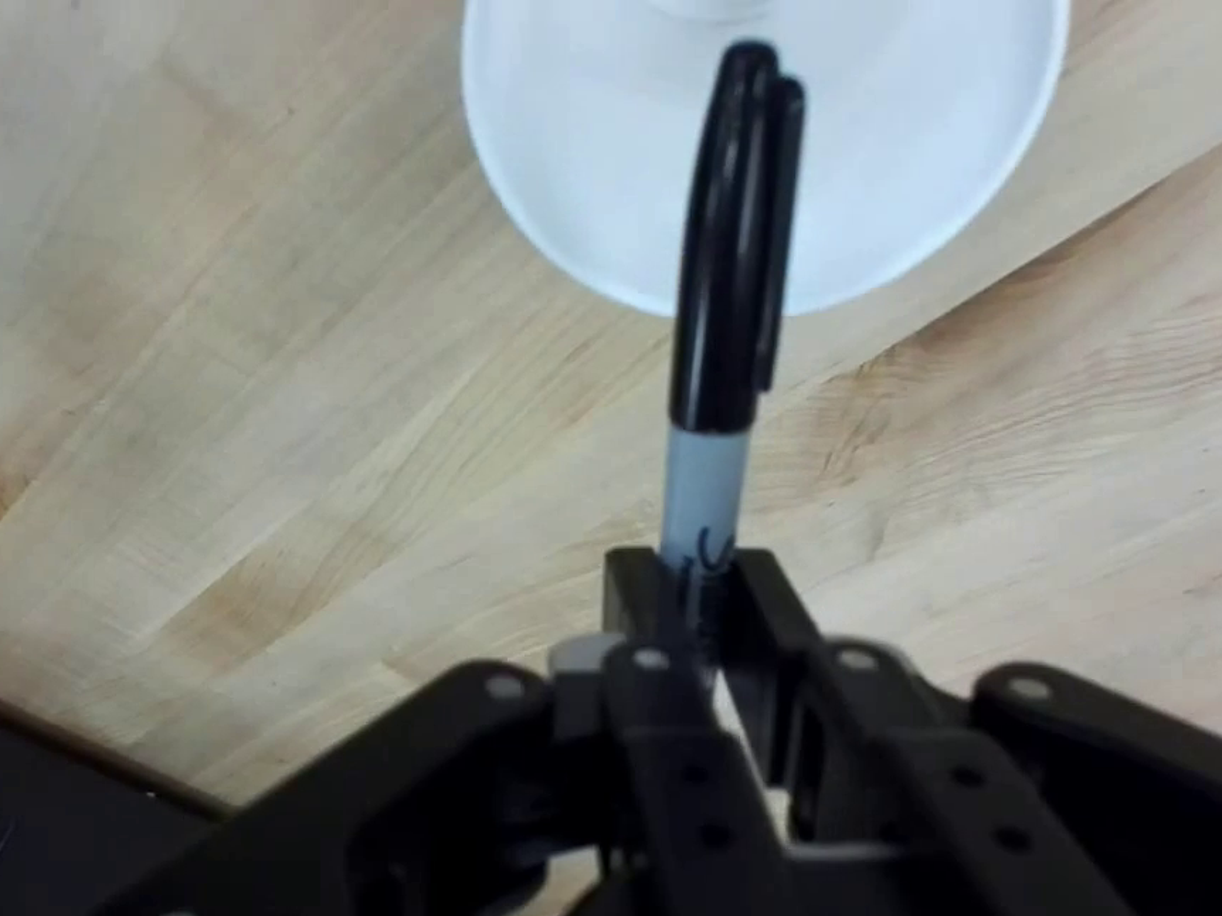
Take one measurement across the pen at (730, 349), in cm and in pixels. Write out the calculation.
Physical size ≈ 1.4 cm
Edge pixels: (676, 343), (774, 355)
Size in the image = √((774 - 676)² + (355 - 343)²) = 99 px
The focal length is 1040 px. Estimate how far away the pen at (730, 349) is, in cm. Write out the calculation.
Depth = focal length × physical size / size in the image = 1040 × 1.4 / 99 = 14.7 cm
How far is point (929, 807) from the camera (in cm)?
9.3
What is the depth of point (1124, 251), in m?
0.289
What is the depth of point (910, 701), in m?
0.120
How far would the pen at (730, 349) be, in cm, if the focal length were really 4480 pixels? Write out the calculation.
Depth = focal length × physical size / size in the image = 4480 × 1.4 / 99 = 63.4 cm
